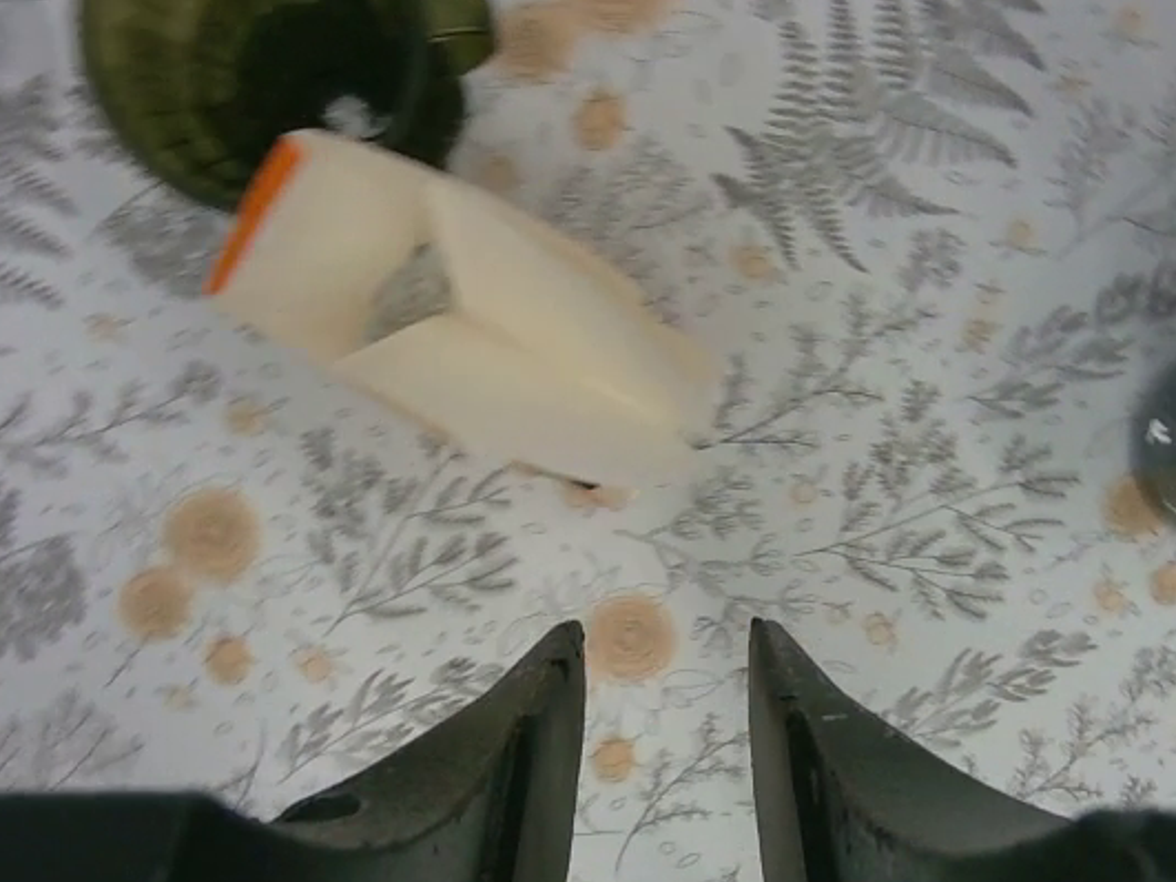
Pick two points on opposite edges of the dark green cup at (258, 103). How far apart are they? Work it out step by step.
Real span ≈ 12.2 cm
Opposite edges: (96, 103), (463, 103)
Span in the image = 463 - 96 = 367 px
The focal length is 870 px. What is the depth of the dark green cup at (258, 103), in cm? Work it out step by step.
Distance from the camera = focal length * real span / span in the image = 870 * 12.2 / 367 = 28.9 cm
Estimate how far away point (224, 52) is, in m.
0.30
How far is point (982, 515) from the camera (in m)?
0.36
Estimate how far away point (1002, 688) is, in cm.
37.7
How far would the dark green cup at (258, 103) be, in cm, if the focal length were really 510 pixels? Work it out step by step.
Distance from the camera = focal length * real span / span in the image = 510 * 12.2 / 367 = 17.0 cm
